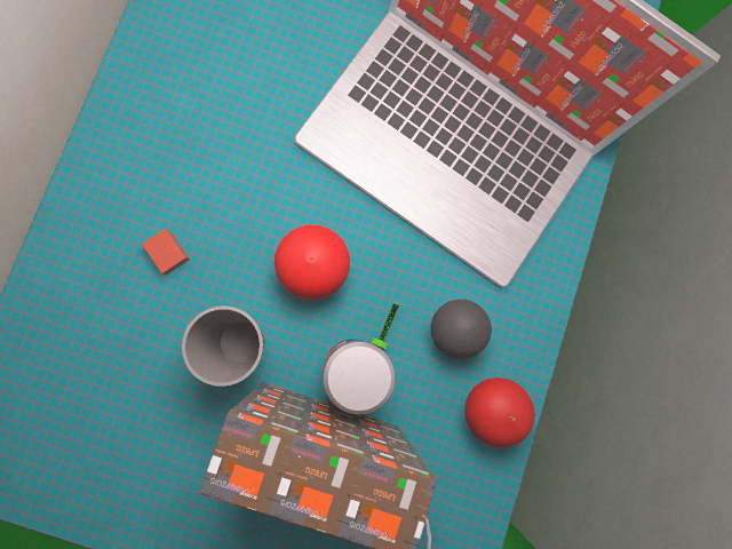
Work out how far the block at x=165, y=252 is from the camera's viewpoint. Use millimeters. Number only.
572
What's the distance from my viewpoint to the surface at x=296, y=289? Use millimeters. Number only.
537
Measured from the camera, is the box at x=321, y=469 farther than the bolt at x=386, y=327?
no
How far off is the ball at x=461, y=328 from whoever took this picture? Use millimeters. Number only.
540
